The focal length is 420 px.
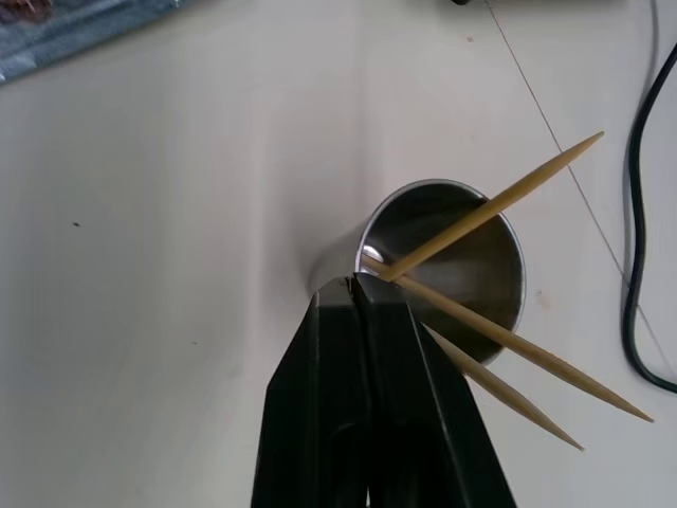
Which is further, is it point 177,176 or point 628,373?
point 628,373

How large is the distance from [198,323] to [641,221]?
0.946 ft

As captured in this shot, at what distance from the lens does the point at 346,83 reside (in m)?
0.234

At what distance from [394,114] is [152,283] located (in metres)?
0.159

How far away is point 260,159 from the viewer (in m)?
0.215

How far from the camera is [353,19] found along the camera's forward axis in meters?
0.239

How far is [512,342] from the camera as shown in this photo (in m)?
0.132

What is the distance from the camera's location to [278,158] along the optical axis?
8.56 inches

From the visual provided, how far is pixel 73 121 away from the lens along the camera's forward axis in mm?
191

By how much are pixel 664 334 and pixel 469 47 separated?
234 mm

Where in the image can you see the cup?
(452, 267)

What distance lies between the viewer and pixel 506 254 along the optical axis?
0.143m

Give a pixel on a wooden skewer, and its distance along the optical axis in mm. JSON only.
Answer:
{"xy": [506, 340], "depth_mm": 130}

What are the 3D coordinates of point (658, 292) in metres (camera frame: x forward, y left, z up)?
(0.284, -0.225, -0.027)

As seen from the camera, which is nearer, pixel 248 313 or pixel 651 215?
pixel 248 313

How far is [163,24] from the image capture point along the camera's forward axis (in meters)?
0.204

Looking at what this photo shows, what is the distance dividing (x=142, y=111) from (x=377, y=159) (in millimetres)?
123

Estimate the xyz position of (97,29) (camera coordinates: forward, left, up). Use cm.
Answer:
(18.7, 10.6, 10.1)
